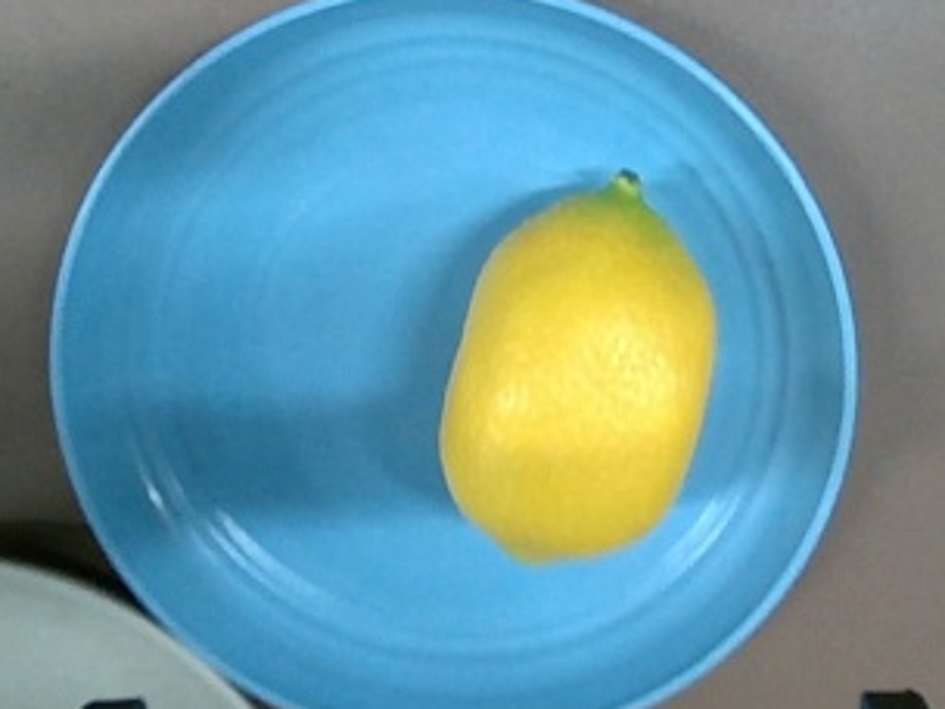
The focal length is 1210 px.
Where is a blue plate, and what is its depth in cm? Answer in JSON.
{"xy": [268, 331], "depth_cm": 31.4}
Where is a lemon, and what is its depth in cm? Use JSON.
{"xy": [582, 374], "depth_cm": 25.8}
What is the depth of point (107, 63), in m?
0.30
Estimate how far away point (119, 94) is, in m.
0.31
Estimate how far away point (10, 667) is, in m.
0.33
